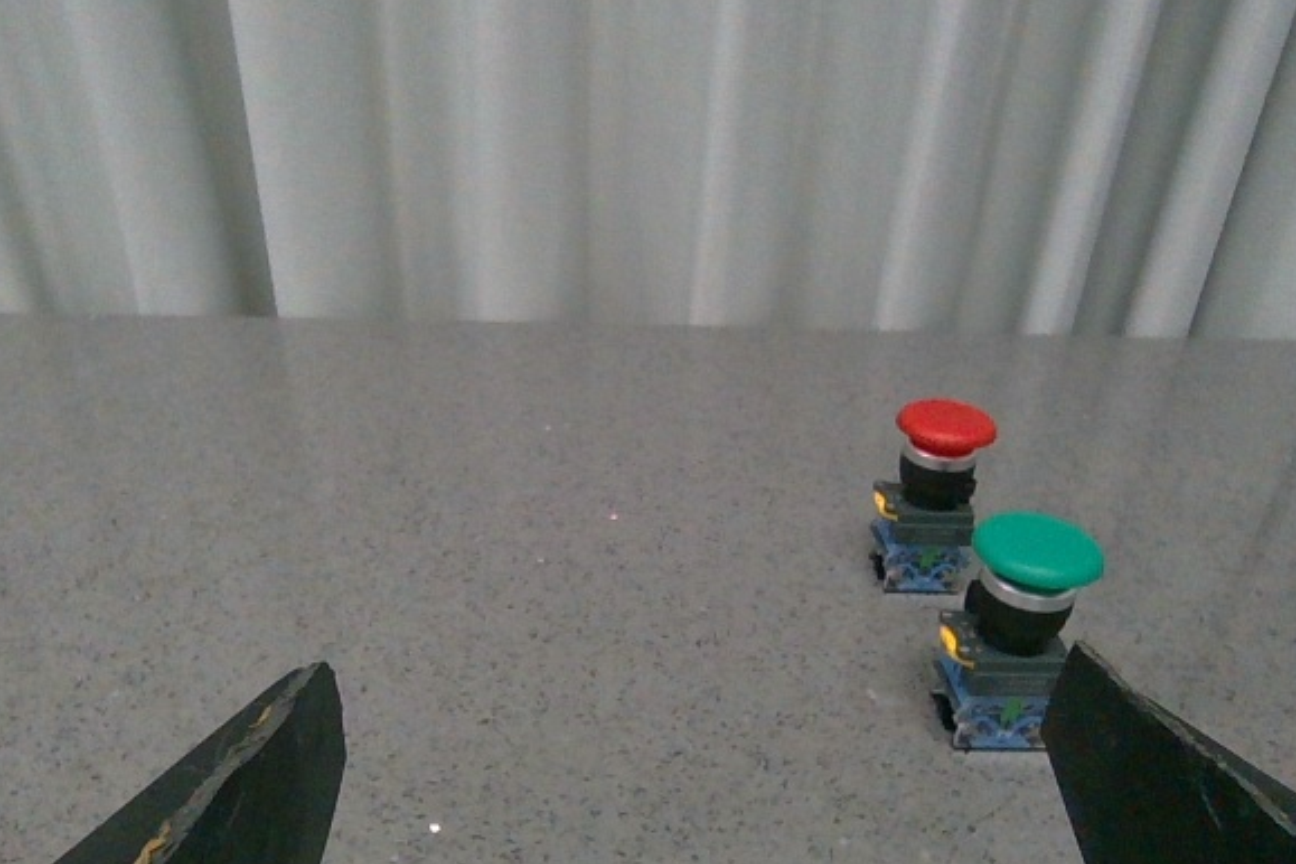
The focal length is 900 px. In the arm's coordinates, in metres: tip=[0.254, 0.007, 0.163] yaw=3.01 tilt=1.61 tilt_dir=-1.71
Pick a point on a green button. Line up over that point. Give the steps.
Green button: pixel (1039, 551)
Spot straight below the gripper: below the picture
Gap right in the picture ~ 0.130 m
Gap up in the picture ~ 0.153 m
Picture right, in the arm's axes = (cos(yaw), sin(yaw)) = (cos(3.01), sin(3.01)) = (-0.991, 0.131)
Picture up, in the arm's axes = (-sin(yaw), cos(yaw)) = (-0.131, -0.991)
Move = gap right * picture right + gap up * picture up = 0.130 * (-0.991, 0.131) + 0.153 * (-0.131, -0.991) = (-0.149, -0.135) m
Target = tip + move = (0.254, 0.007) + (-0.149, -0.135) = (0.105, -0.128) m
Length of the move = sqrt((-0.149)**2 + (-0.135)**2) = 0.201 m
Lined up already (within 0.02 m)? 0.201 >= 0.02, so no
